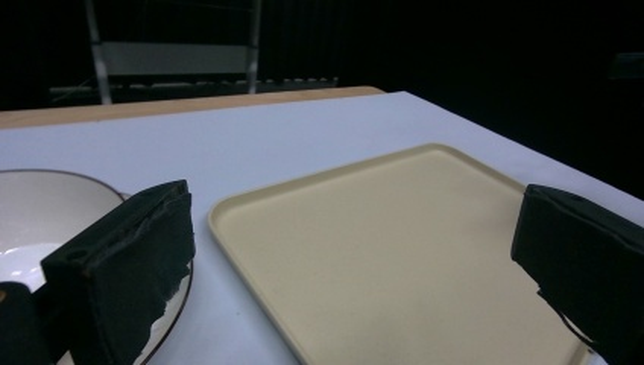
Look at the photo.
Depth estimate for the spot at 231,272, please. No need to be exact. -> Looks like 10 in.
Give me the range from the camera to the spot at 94,93. No need to be exact. -> Approximately 67 in.
How much distance separates the camera from the spot at 178,227? No need to be exact. -> Estimated at 3 in.
Can you tell me which is farther away, the spot at 252,196 or the spot at 142,22? -> Farther: the spot at 142,22
